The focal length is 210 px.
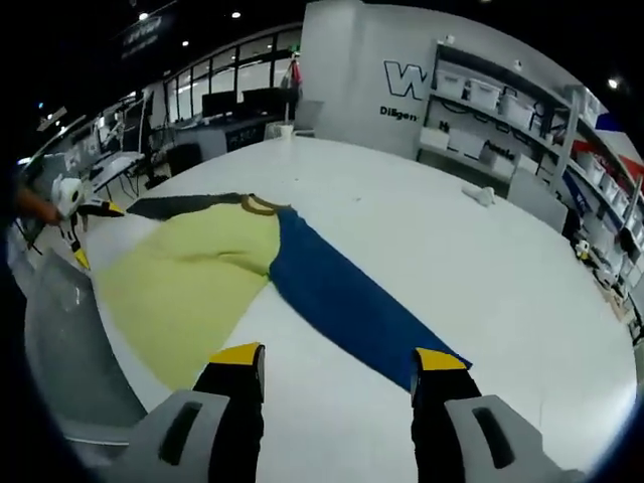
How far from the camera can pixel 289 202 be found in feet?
1.623

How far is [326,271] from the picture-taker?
1.094ft

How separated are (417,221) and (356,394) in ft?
1.338

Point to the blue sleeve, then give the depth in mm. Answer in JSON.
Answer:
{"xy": [341, 297], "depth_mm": 298}

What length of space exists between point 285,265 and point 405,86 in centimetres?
262.1

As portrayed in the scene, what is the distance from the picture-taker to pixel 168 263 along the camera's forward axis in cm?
31.0

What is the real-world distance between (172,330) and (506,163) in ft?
8.023

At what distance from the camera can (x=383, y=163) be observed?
0.819m

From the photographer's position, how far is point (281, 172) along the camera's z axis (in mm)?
643

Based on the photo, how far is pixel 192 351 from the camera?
20.7 cm

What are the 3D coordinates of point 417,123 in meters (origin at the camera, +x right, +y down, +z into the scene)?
(0.980, -1.519, 2.039)

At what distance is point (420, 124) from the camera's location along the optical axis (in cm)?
195.4

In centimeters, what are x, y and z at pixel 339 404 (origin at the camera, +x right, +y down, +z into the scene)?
(0.6, 16.6, 19.0)

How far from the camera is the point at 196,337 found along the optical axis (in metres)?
0.223

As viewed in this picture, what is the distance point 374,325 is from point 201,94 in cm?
577.1

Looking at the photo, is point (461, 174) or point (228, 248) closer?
point (228, 248)

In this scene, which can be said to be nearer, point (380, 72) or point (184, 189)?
point (184, 189)

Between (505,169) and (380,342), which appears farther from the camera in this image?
(505,169)
